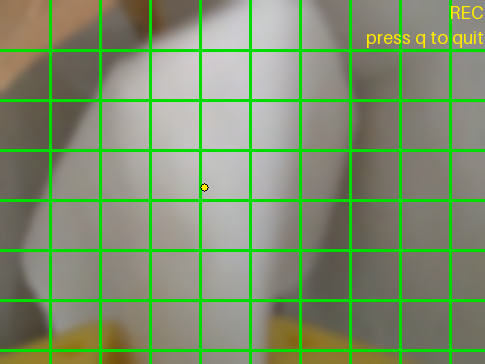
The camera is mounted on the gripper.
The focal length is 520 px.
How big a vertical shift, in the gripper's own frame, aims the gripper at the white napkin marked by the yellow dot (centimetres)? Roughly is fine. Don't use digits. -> Three centimetres up.
